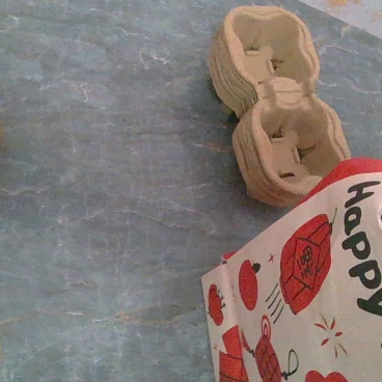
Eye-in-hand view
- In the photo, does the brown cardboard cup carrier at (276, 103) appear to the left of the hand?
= no
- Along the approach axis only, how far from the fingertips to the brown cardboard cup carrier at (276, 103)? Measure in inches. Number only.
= 13.1
